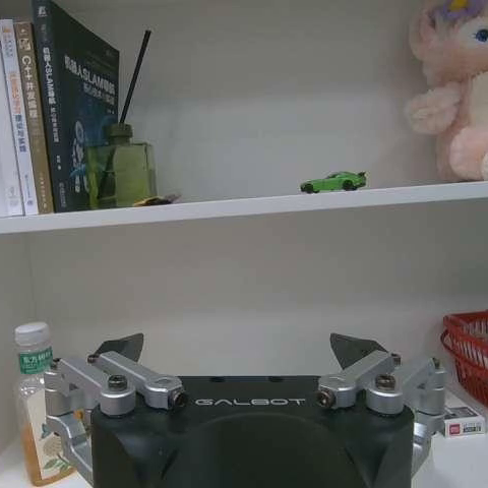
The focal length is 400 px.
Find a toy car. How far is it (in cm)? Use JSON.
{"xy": [333, 182], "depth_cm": 49.7}
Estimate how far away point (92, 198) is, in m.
0.571
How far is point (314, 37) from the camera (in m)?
0.651
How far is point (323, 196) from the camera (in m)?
0.451
